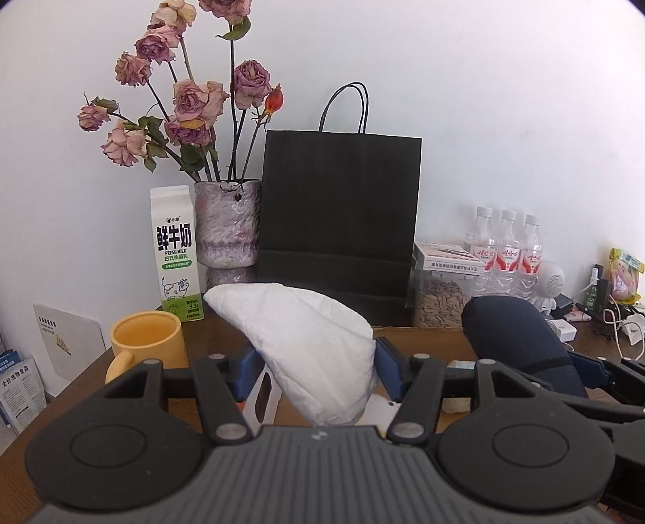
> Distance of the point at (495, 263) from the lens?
approximately 0.537 meters
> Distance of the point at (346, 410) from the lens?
approximately 0.118 meters
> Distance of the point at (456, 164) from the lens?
approximately 0.539 meters
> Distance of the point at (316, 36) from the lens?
approximately 0.488 meters
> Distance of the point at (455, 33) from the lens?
approximately 0.459 meters
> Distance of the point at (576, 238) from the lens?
approximately 0.549 meters
